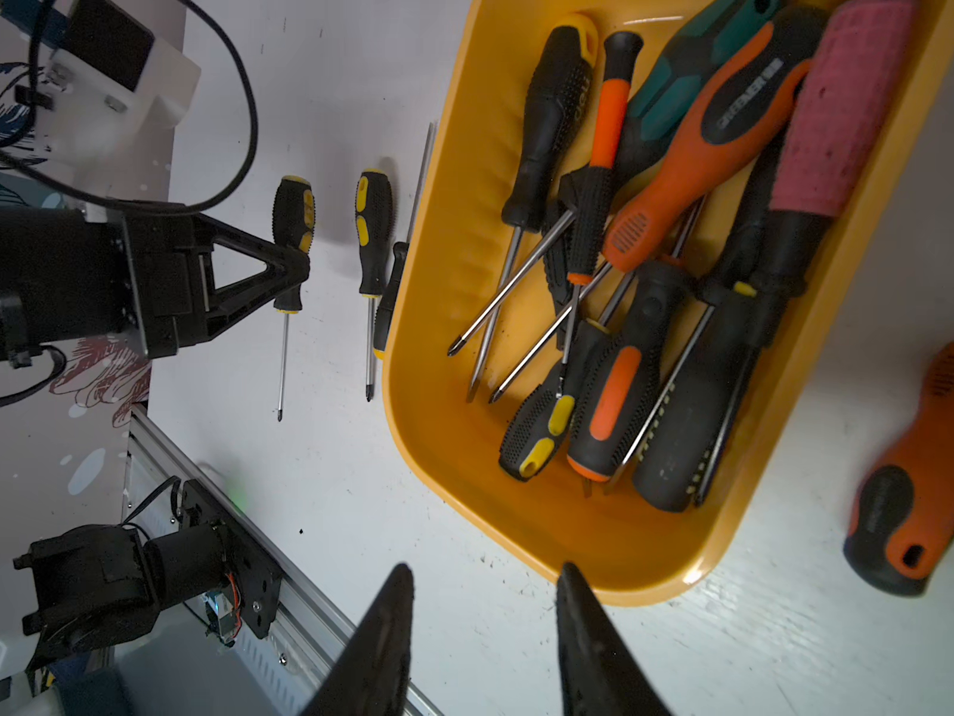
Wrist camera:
To be in line with the orange-handled screwdriver located at (x=745, y=102), the fingertips should slide 9.4 cm to the right.
The forward distance from the fingertips along the gripper's pointing direction to the orange-handled screwdriver located at (x=745, y=102) is 10.3 cm.
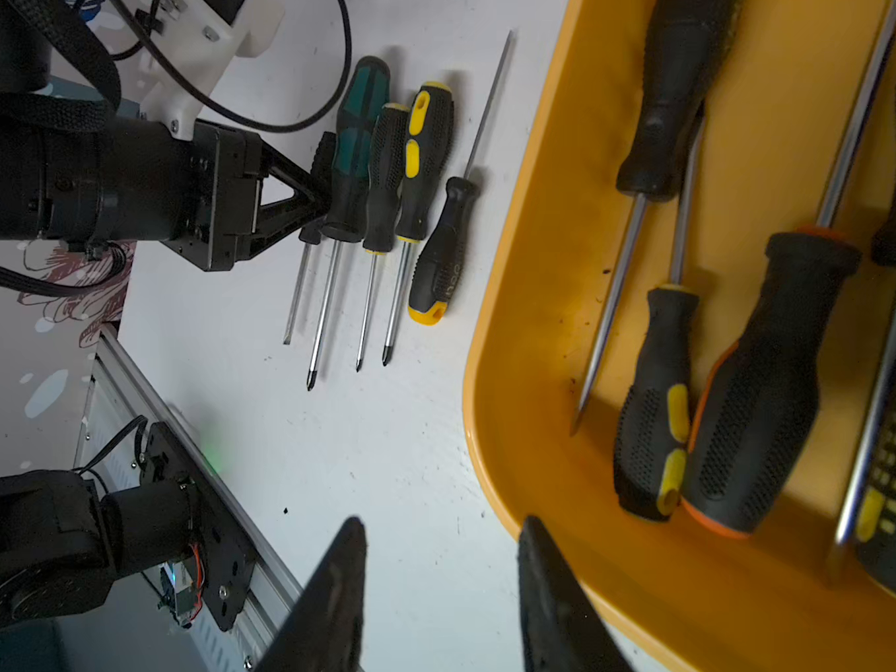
The forward distance from the fingertips along the gripper's pointing direction to the black-handled screwdriver located at (x=440, y=265) is 14.8 cm.
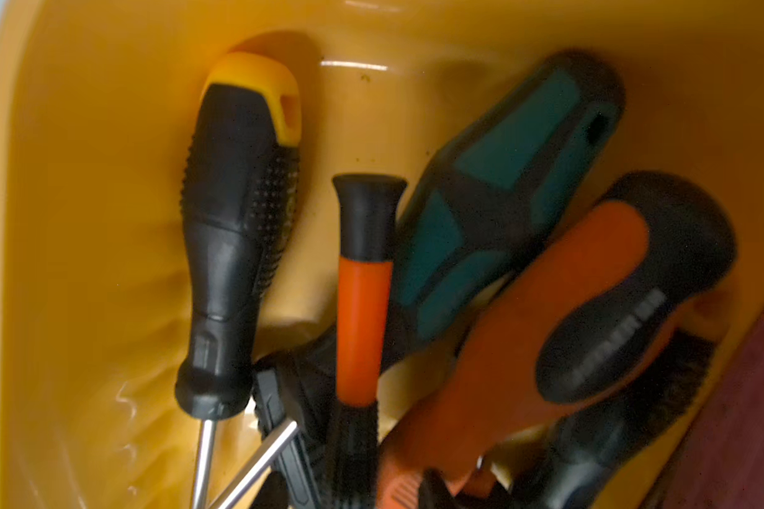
The forward distance from the fingertips along the gripper's pointing direction to the orange-handled screwdriver located at (x=575, y=328) is 0.6 cm.
